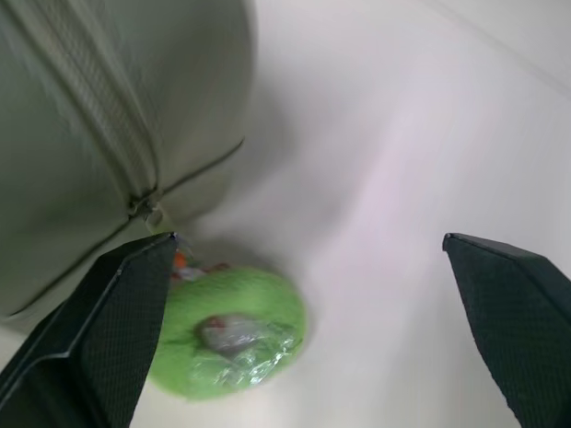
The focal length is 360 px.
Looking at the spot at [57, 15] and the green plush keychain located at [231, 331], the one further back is the green plush keychain located at [231, 331].
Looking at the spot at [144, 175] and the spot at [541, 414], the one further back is the spot at [144, 175].
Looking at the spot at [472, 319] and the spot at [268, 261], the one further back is the spot at [268, 261].
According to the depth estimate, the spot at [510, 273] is 3.0 inches from the camera.
